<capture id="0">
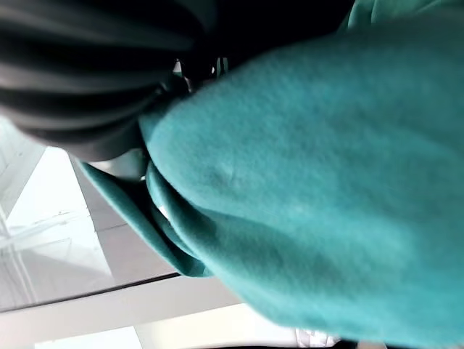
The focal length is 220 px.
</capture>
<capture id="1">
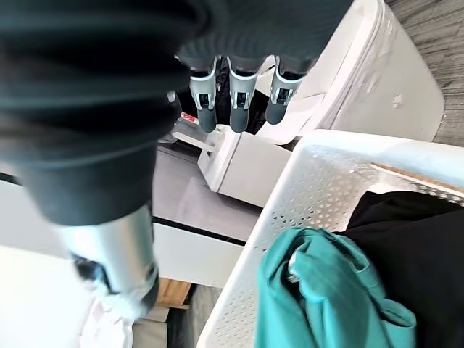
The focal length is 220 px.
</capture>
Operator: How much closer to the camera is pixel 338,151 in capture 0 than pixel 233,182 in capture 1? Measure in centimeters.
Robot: 71.7 centimetres
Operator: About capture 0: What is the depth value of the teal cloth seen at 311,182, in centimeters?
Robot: 5.1 centimetres
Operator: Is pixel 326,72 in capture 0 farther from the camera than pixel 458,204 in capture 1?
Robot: no
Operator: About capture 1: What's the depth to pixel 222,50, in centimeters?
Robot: 6.8 centimetres
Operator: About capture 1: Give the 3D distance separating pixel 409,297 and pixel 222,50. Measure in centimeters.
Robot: 22.3 centimetres
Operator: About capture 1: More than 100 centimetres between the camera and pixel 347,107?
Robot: no
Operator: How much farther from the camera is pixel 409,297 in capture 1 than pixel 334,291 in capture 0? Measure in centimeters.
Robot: 11.5 centimetres
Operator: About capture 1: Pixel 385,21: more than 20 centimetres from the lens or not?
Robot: yes
